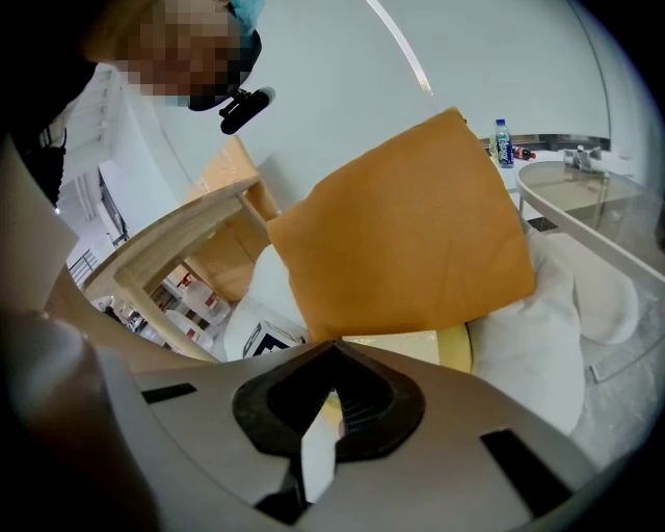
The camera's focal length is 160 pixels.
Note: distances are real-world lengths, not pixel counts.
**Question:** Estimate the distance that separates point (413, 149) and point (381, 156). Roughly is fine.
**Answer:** 2 inches

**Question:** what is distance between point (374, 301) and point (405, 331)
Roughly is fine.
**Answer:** 3 inches

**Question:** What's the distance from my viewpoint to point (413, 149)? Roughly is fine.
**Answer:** 8 inches

